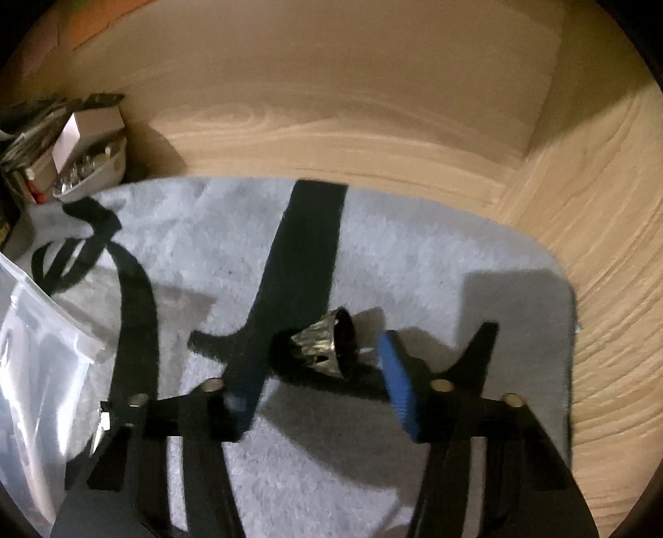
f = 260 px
**Question:** Which is nearer to the camera, would you say: the surface at (323,356) or the surface at (448,95)?
**Answer:** The surface at (323,356) is nearer the lens.

**Question:** Which is nearer to the camera, would you say: the surface at (438,388) or the surface at (394,301)?
**Answer:** The surface at (438,388) is nearer the lens.

**Question:** Distance of the surface at (448,95) relative to the surface at (394,301)?
**Answer:** Just about 178 millimeters.

